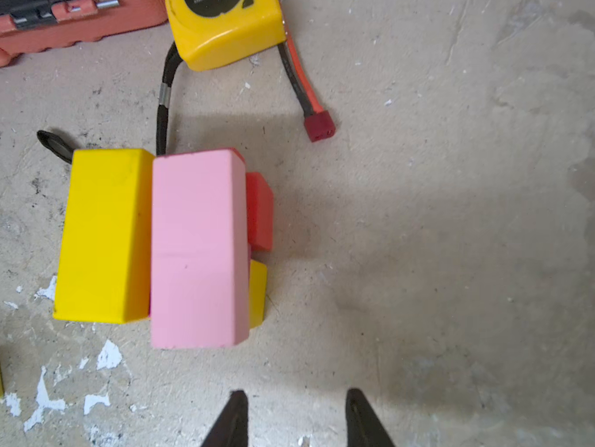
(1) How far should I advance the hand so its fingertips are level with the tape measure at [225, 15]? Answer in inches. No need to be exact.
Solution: roughly 5 inches
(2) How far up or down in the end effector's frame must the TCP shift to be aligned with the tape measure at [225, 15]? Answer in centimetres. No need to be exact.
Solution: 11 centimetres up
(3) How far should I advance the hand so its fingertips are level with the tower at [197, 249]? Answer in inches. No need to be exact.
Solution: roughly 1 inch
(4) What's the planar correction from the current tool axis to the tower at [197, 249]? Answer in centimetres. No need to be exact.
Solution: 3 centimetres to the left / 4 centimetres up
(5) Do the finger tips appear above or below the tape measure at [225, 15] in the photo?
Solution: below
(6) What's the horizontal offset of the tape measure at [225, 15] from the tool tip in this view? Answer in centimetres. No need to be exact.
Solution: 3 centimetres to the left
